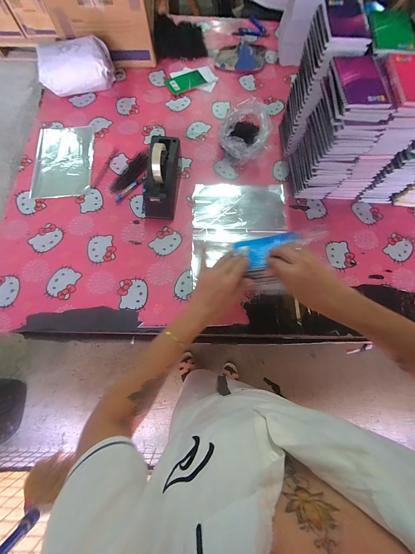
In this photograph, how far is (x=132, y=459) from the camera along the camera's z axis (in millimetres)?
274

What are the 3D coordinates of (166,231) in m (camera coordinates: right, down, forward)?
(-0.114, -0.124, 0.637)

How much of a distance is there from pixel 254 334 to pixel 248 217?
0.32 m

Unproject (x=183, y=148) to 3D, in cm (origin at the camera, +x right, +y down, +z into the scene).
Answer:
(-7.4, -40.0, 72.4)

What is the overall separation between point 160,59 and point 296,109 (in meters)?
0.58

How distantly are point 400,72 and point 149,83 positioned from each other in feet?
2.43

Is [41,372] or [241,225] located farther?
[41,372]

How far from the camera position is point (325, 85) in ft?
1.58

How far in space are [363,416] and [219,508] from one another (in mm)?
1644

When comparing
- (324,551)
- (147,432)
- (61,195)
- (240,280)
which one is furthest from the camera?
(147,432)

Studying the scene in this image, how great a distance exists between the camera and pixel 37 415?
51.21 inches

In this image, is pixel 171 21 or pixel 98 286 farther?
pixel 171 21

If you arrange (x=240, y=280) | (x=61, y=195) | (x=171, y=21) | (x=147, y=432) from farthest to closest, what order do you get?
(x=147, y=432)
(x=171, y=21)
(x=61, y=195)
(x=240, y=280)

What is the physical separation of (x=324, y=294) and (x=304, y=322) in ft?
0.79

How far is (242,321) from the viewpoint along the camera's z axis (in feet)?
1.86

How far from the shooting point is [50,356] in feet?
4.58

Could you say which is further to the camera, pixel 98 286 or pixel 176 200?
pixel 176 200

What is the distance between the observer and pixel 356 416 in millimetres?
1382

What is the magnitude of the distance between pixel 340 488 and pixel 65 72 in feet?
3.62

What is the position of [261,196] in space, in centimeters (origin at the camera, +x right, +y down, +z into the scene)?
(15.9, -23.7, 67.7)

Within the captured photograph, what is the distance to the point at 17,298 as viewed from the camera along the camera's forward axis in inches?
22.53

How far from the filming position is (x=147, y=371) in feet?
1.26

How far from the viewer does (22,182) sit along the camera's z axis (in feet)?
2.21
